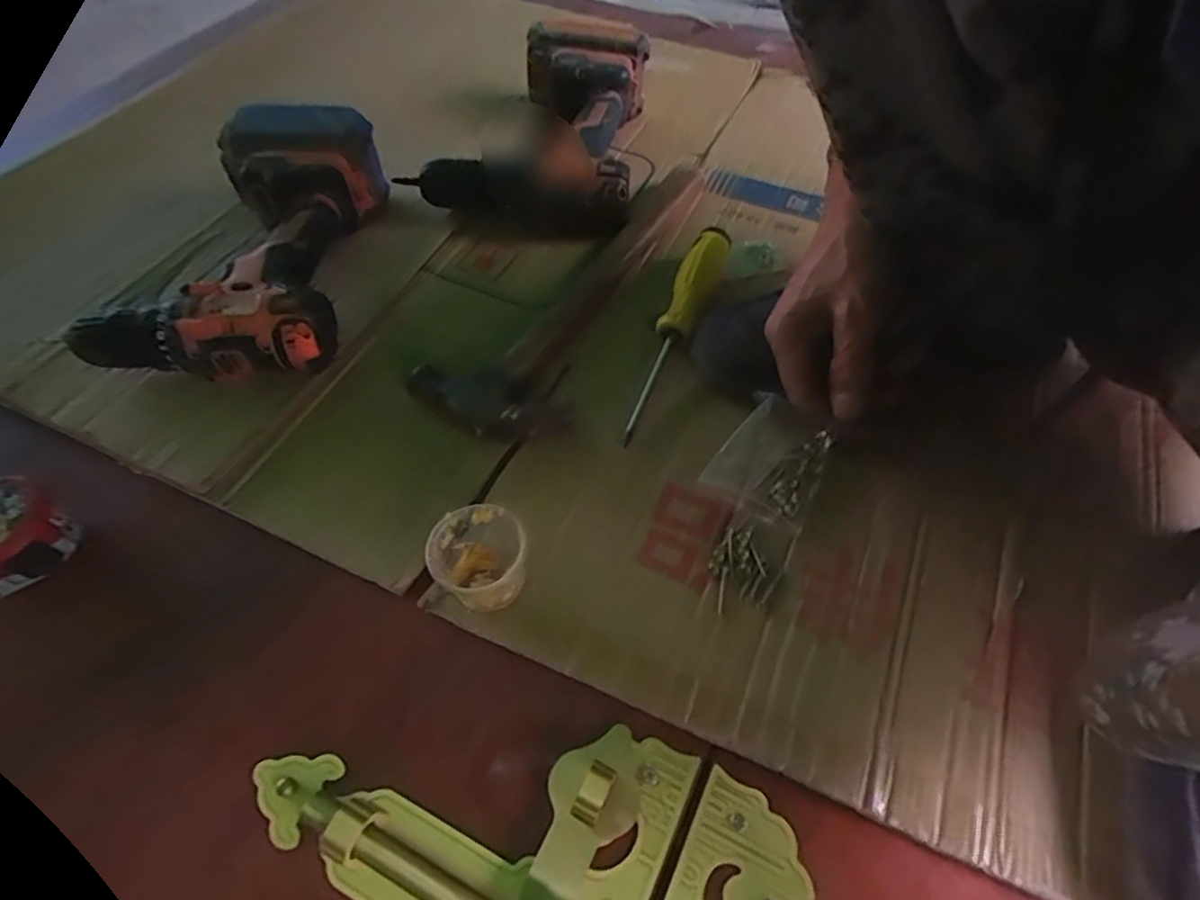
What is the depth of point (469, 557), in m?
0.34
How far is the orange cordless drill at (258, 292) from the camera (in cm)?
48.6
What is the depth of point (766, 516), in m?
0.40
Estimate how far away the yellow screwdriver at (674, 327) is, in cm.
47.8
